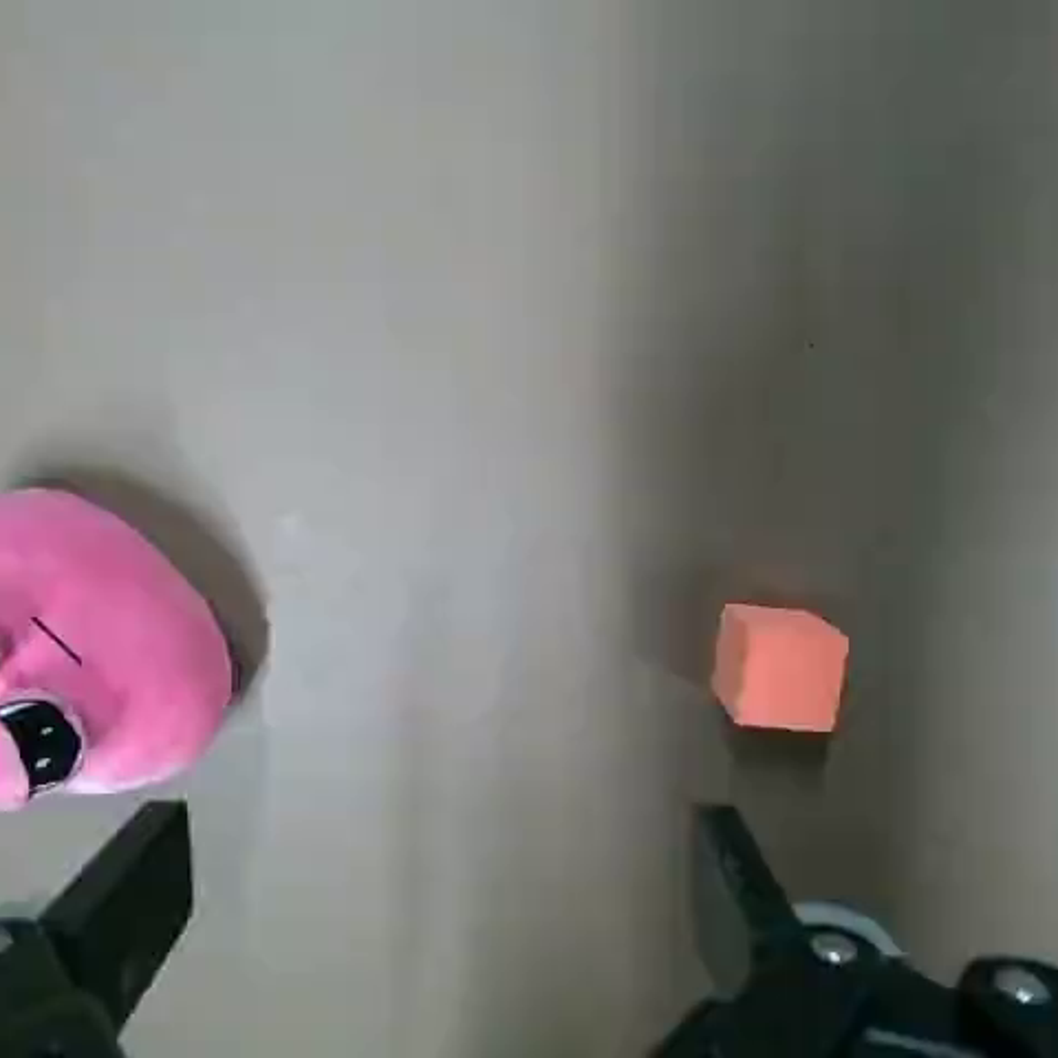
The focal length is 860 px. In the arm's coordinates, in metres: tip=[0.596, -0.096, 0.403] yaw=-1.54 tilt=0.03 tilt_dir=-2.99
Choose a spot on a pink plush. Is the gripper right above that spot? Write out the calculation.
Pink plush: at (45, 671)
Going straight down, the gripper lands at: (486, 520)
Offset right in the picture ≈ -0.222 m
Offset up in the picture ≈ -0.056 m
Picture right, in the arm's axes = (cos(yaw), sin(yaw)) = (cos(-1.54), sin(-1.54)) = (0.031, -1.000)
Picture up, in the arm's axes = (-sin(yaw), cos(yaw)) = (1.000, 0.031)
Move = offset right × picture right + offset up × picture up = -0.222 × (0.031, -1.000) + (-0.056) × (1.000, 0.031) = (-0.063, 0.220) m
New position = tip + move = (0.596, -0.096) + (-0.063, 0.220) = (0.533, 0.124) m
Distance to move = √((-0.063)² + 0.220²) = 0.229 m
Lined up (within 0.02 m)? 0.229 ≥ 0.02, so no
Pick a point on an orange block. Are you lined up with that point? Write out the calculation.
Orange block: at (781, 666)
Going straight down, the gripper lands at: (486, 520)
Offset right in the picture ≈ 0.176 m
Offset up in the picture ≈ -0.080 m
Picture right, in the arm's axes = (cos(yaw), sin(yaw)) = (cos(-1.54), sin(-1.54)) = (0.031, -1.000)
Picture up, in the arm's axes = (-sin(yaw), cos(yaw)) = (1.000, 0.031)
Move = offset right × picture right + offset up × picture up = 0.176 × (0.031, -1.000) + (-0.080) × (1.000, 0.031) = (-0.075, -0.178) m
New position = tip + move = (0.596, -0.096) + (-0.075, -0.178) = (0.521, -0.274) m
Distance to move = √((-0.075)² + (-0.178)²) = 0.193 m
Lined up (within 0.02 m)? 0.193 ≥ 0.02, so no
